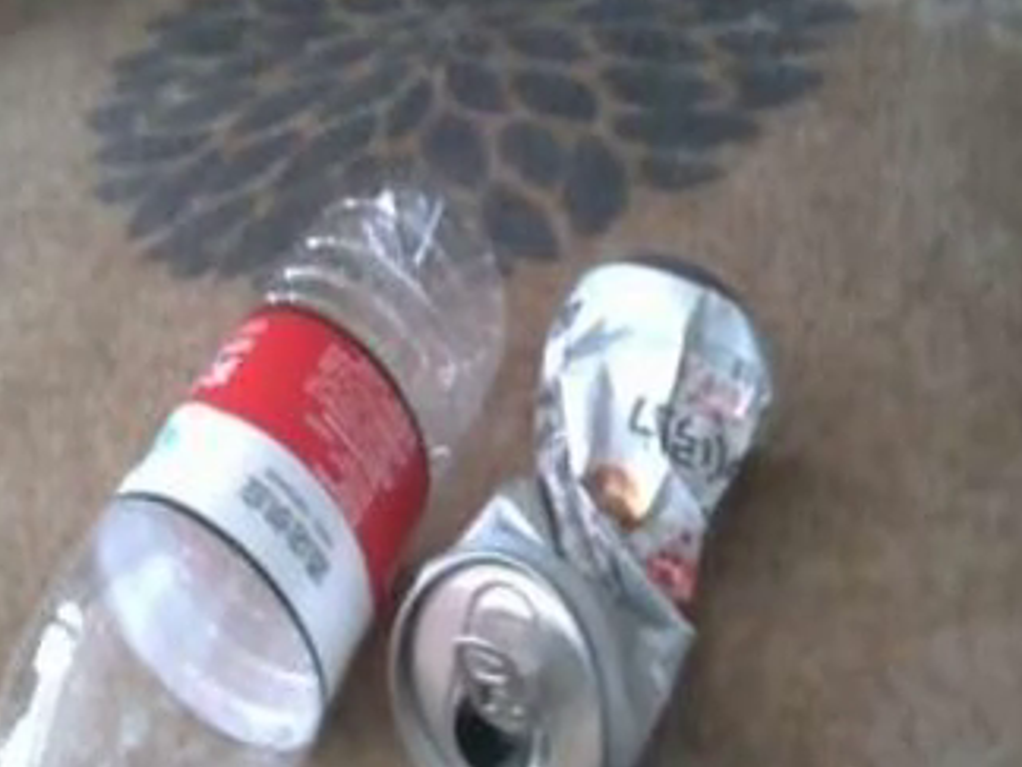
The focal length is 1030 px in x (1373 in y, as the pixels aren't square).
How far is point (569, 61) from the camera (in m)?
0.465
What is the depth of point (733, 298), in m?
0.256
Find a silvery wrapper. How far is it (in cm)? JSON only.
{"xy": [654, 377], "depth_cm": 25.1}
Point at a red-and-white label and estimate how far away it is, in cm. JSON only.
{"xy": [291, 449], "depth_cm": 23.2}
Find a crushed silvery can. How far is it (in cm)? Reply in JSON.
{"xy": [544, 632], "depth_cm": 21.2}
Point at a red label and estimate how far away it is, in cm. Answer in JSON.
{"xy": [291, 377], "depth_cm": 24.1}
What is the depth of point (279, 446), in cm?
23.1
